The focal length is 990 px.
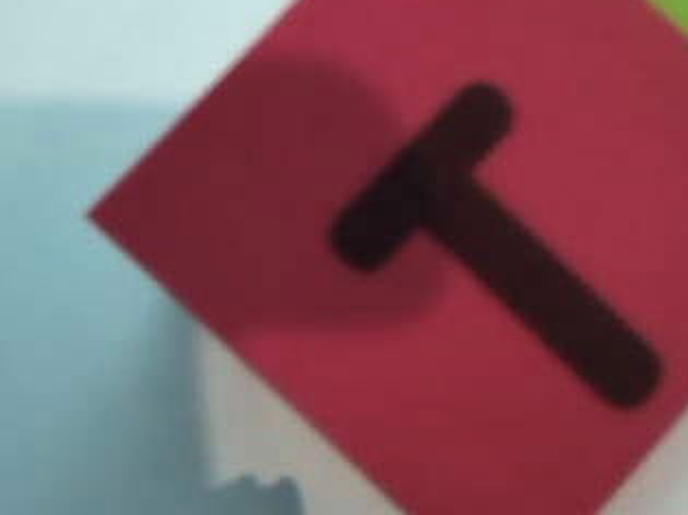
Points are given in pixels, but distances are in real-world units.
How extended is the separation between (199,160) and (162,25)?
59 mm

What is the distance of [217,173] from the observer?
8.7cm

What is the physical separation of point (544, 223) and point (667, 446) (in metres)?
0.061

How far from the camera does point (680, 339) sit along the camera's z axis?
8.4 centimetres

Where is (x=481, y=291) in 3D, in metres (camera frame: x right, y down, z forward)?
(0.012, 0.003, 0.085)

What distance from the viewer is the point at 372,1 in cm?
8.7

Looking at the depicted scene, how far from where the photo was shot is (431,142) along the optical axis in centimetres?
8.6

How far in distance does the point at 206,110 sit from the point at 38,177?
59 mm

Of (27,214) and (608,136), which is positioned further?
(27,214)

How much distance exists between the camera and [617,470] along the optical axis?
83mm

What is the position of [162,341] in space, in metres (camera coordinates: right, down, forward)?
(-0.024, 0.011, 0.136)

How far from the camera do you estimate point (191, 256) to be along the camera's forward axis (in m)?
0.086

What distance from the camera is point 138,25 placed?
0.456ft

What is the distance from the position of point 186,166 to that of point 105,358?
57 millimetres

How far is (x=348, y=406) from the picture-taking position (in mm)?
84

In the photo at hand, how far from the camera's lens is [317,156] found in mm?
86

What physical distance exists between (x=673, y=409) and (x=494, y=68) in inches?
1.31

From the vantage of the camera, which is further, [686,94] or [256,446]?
[256,446]

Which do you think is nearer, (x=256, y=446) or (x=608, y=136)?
(x=608, y=136)

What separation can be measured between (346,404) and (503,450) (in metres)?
0.014

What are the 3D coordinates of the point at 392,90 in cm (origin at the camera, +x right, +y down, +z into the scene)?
(0.4, -1.5, 8.7)
